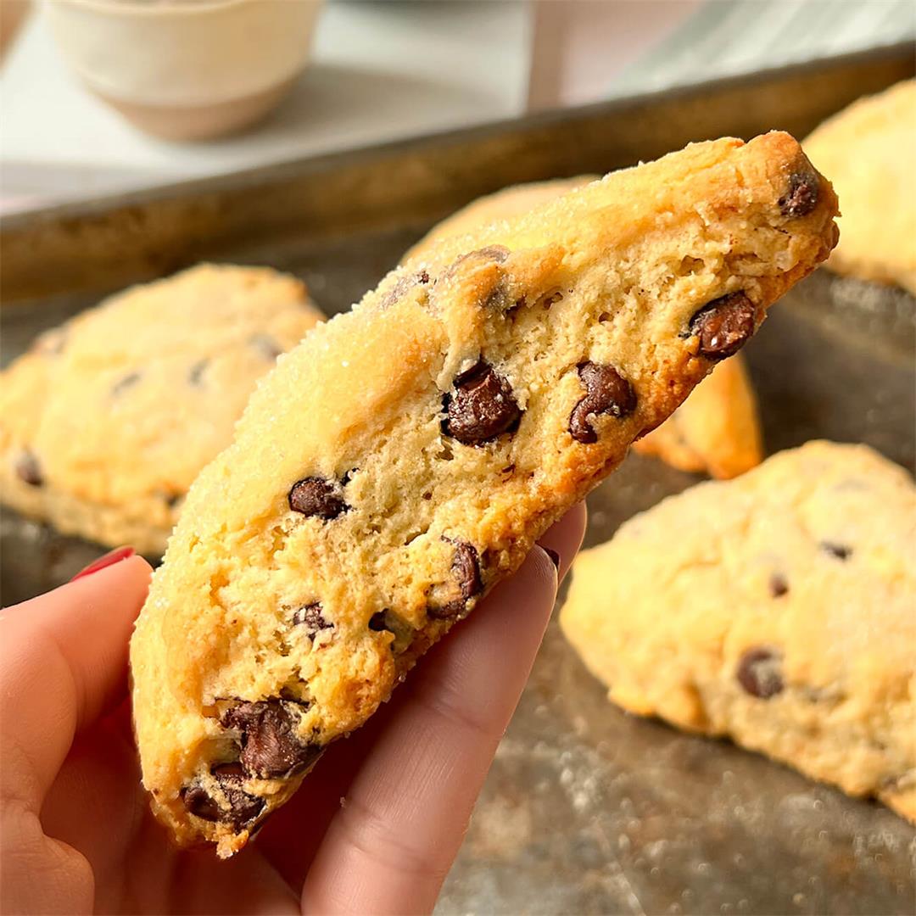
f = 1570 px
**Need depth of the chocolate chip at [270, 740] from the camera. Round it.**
7 inches

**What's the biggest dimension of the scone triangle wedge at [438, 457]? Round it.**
4 inches

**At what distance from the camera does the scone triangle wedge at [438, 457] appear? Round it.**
7 inches

